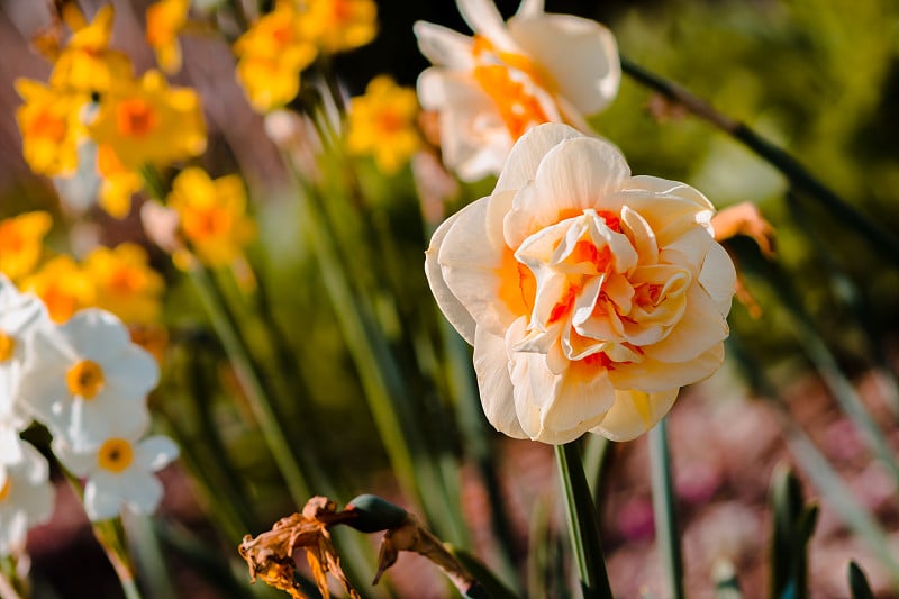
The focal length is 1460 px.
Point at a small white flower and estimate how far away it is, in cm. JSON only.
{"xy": [88, 379], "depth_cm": 43.1}
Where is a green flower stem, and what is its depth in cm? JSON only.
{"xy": [242, 363], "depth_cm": 57.1}
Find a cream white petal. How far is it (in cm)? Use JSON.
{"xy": [475, 266], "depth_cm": 33.7}
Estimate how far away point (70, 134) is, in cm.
54.9
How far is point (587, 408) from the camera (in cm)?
33.2
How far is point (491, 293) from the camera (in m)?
0.34
